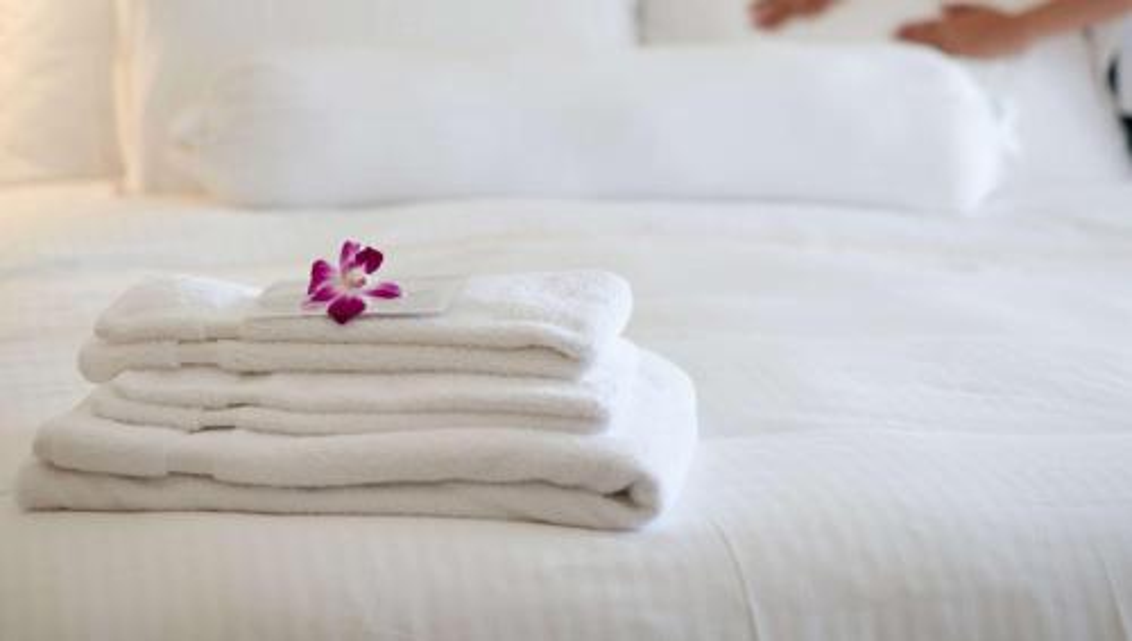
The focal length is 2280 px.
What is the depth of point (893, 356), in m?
1.745
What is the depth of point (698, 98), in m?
2.378
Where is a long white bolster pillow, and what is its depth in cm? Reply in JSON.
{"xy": [596, 125], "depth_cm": 234.4}
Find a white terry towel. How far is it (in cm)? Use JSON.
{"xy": [379, 467], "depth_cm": 136.1}
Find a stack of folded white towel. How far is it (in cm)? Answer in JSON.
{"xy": [372, 408], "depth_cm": 138.2}
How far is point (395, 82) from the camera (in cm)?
232.9
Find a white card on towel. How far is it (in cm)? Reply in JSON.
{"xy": [404, 306], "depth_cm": 142.5}
